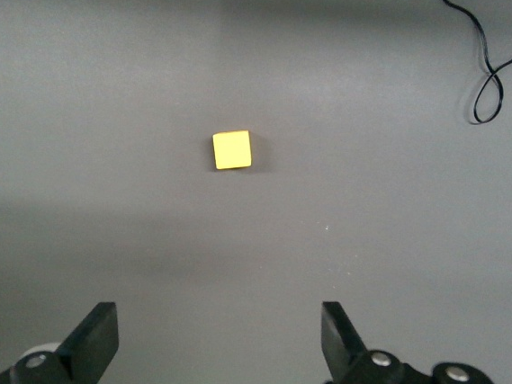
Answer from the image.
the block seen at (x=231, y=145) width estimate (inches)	2.1
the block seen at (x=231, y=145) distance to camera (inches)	19.5
